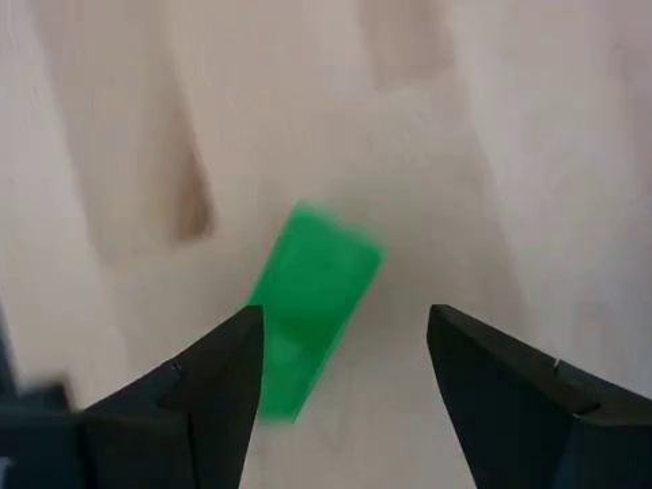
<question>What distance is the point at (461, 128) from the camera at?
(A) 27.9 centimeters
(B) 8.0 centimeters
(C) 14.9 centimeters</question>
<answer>C</answer>
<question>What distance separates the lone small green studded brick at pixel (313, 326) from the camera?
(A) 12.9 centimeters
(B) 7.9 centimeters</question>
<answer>A</answer>
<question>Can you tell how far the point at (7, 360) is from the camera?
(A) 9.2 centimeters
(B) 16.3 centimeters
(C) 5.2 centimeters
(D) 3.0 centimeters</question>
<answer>B</answer>
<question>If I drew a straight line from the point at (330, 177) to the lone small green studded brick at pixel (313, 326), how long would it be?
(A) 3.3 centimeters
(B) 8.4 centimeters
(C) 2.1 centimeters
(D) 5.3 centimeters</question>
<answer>D</answer>
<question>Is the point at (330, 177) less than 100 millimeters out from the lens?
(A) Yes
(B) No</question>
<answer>B</answer>
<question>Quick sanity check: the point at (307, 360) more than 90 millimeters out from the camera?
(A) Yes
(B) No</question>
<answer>A</answer>
